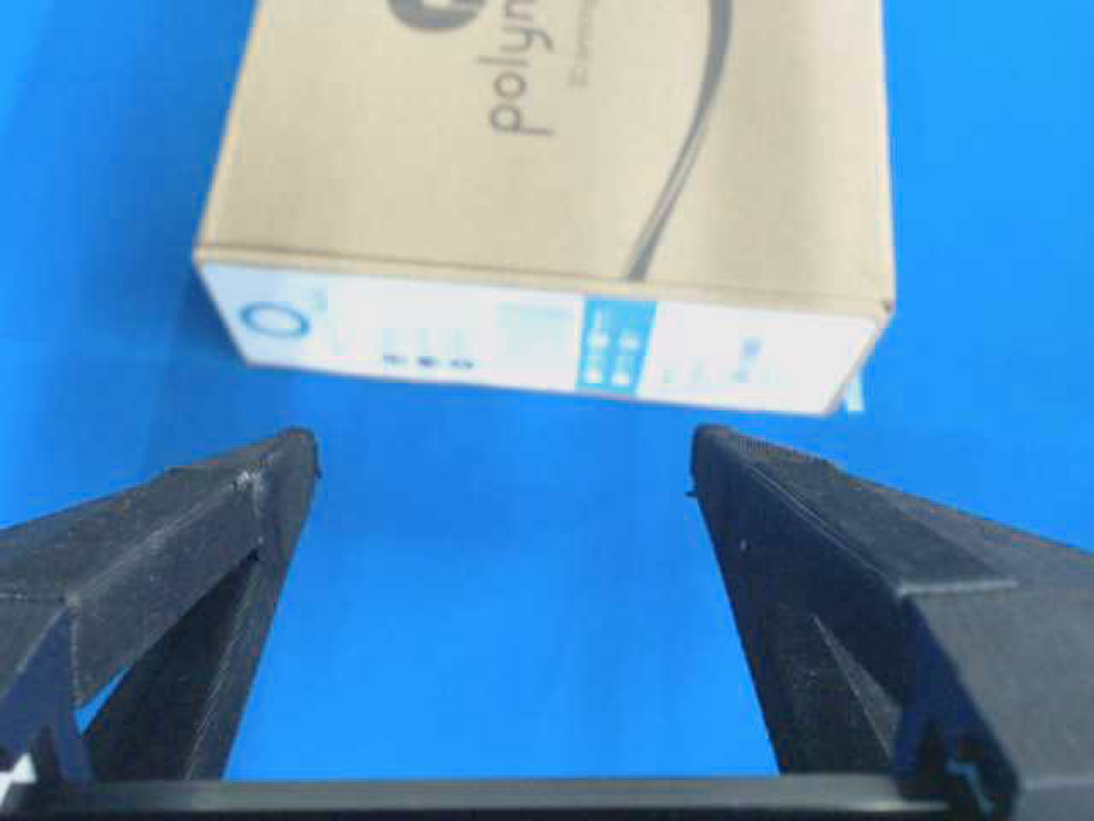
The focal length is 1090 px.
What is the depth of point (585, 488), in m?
0.36
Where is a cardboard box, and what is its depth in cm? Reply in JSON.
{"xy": [564, 171], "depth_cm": 32.4}
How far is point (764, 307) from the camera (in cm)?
31.1
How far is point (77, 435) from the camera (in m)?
0.37
